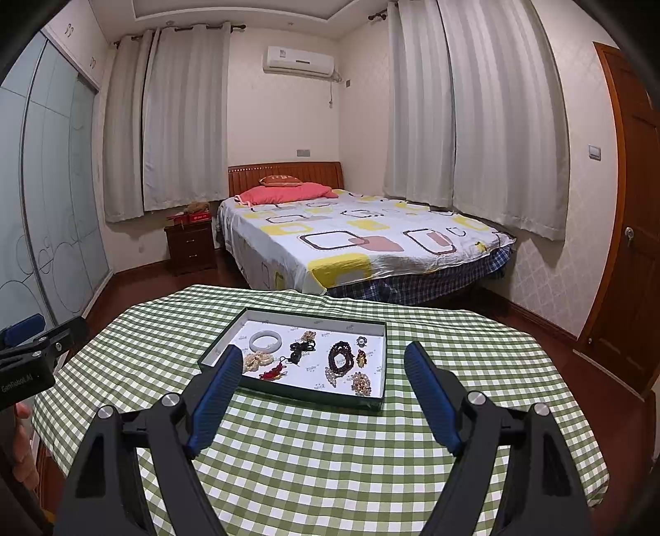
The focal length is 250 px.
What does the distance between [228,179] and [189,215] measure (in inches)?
22.75

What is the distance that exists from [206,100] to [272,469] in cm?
281.0

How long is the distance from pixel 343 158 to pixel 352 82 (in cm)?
99.6

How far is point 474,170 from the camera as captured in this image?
139.2 cm

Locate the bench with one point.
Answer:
(330, 462)

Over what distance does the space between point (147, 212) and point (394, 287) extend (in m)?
2.428

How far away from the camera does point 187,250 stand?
210.2 cm

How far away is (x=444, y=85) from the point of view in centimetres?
127.8

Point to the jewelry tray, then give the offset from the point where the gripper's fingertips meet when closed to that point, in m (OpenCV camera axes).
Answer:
[373, 402], offset (0.077, 0.144, 0.218)

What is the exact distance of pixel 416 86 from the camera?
1487 mm

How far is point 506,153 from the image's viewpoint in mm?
1101

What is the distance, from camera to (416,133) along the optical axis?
1.684 m

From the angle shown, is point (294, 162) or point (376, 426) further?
point (294, 162)

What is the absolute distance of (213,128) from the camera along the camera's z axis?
1993 millimetres

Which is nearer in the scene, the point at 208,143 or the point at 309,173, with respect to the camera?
the point at 208,143

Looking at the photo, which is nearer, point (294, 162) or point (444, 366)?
point (444, 366)

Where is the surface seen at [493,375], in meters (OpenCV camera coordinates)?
(0.336, 0.182, 0.391)

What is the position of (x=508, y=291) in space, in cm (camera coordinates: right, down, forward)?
(130.9, 5.9, 142.4)

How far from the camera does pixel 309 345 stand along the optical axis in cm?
50.8
